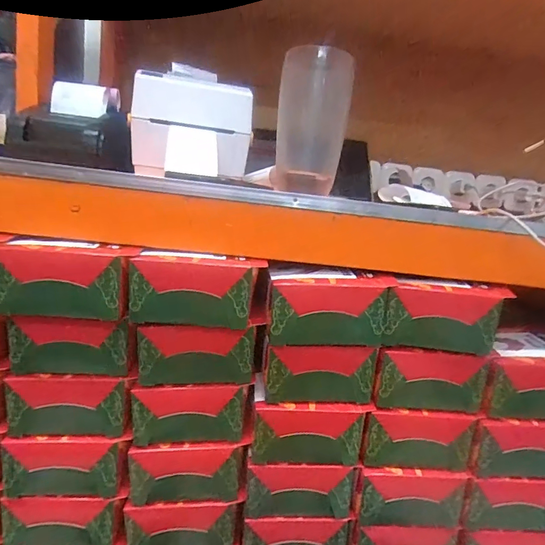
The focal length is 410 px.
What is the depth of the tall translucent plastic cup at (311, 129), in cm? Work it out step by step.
Edges: (322, 45), (301, 193)
True span ≈ 16.5 cm
Apparent span = √((322 - 301)² + (193 - 45)²) = 149 px
Depth = focal length · true span / apparent span = 410 · 16.5 / 149 = 45.4 cm
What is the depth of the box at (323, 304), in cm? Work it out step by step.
Edges: (270, 308), (385, 313)
True span ≈ 11.3 cm
Apparent span = √((385 - 270)² + (313 - 308)²) = 115 px
Depth = focal length · true span / apparent span = 410 · 11.3 / 115 = 40.3 cm
